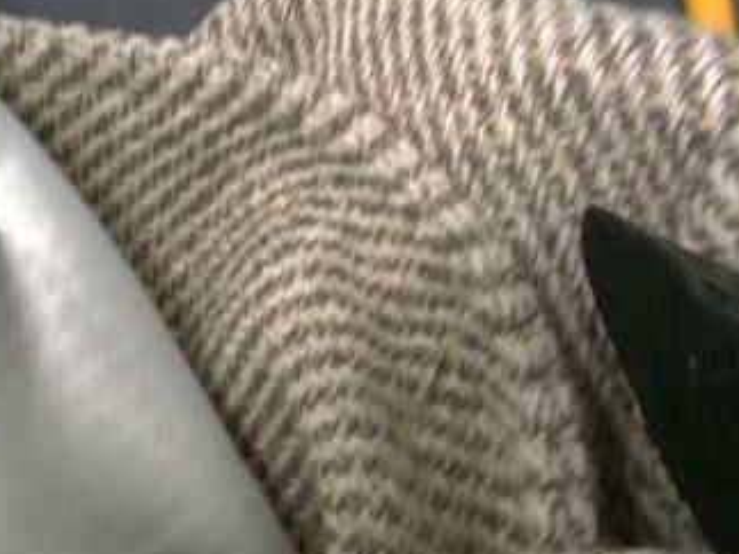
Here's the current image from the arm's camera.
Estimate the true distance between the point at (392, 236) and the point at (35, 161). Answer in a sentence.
distance from the point at (392, 236) to the point at (35, 161) is roughly 6.4 centimetres

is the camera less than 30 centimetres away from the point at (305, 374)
yes

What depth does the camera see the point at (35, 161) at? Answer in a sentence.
From the viewpoint of this photo, the point at (35, 161) is 12.2 centimetres away.

